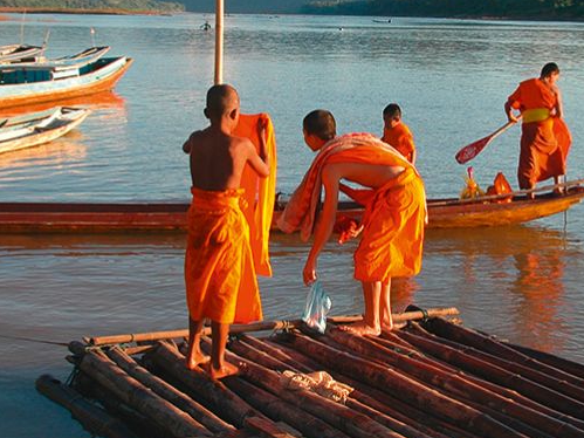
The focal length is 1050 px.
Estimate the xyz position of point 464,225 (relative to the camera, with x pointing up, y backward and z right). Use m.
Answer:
(-0.07, -11.62, 1.92)

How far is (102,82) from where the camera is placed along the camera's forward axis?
27451 mm

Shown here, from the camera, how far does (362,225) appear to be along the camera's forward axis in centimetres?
653

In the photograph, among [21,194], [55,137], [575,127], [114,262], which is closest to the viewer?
[114,262]

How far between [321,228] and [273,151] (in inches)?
21.2

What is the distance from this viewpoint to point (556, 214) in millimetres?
12818

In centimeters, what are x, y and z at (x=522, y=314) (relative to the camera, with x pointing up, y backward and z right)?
(-82, -890, 197)

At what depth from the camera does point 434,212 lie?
11.2 m

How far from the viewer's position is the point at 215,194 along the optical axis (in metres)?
5.56

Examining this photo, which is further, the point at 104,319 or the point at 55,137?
the point at 55,137

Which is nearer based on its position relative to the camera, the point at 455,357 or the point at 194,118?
the point at 455,357

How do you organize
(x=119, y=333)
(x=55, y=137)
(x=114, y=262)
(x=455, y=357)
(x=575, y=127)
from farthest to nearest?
(x=575, y=127)
(x=55, y=137)
(x=114, y=262)
(x=119, y=333)
(x=455, y=357)

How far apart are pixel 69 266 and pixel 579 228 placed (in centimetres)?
594

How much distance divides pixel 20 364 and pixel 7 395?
23.3 inches

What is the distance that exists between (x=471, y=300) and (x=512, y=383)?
3711 millimetres

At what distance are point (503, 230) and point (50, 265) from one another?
4986 millimetres

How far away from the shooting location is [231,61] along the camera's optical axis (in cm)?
4507

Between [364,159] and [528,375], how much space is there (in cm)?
155

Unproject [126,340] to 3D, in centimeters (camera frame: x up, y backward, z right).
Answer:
(-74, -649, -100)

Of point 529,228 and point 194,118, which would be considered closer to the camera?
point 529,228

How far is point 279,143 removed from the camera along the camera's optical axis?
20101 mm

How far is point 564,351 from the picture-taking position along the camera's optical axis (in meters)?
7.89

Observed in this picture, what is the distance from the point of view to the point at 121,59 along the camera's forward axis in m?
28.9
